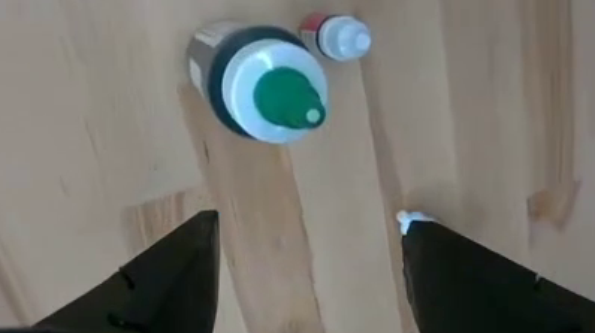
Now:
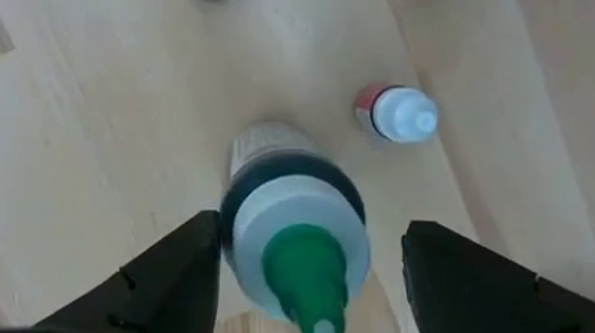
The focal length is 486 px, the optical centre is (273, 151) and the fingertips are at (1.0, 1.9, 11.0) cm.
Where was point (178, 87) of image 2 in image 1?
out of view
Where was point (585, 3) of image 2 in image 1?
out of view
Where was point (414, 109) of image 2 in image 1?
[355, 31]
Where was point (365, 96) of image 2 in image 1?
[312, 20]
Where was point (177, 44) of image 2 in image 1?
out of view
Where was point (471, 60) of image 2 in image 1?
[395, 8]
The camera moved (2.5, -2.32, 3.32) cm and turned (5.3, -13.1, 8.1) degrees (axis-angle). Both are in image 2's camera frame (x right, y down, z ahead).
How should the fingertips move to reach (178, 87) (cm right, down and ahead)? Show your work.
In image 1: out of view, so can't triangulate
Depth ≈ 17.9 cm
Right of the camera = (x − centre x) × depth / focal length = (178 − 273) × 17.9 / 486 = -3.5 cm
Down from the camera = (y − centre y) × depth / focal length = (87 − 151) × 17.9 / 486 = -2.4 cm
From the fingertips = (right, down, depth) − fingertips = (-3.5, -2.4, 17.9) − (1.0, 1.9, 11.0) = (-4.5, -4.3, 6.9) cm
If I closed now, would that point be between the fingertips? no
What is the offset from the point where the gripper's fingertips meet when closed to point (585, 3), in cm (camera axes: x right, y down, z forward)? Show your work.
In image 1: out of view, so can't triangulate
Depth ≈ 18.4 cm
Right of the camera ≈ 12.0 cm
Down from the camera ≈ -5.7 cm
From the fingertips = (right, down, depth) − fingertips = (12.0, -5.7, 18.4) − (1.0, 1.9, 11.0) = (11.0, -7.6, 7.4) cm
If I closed now, would that point be between the fingertips? no
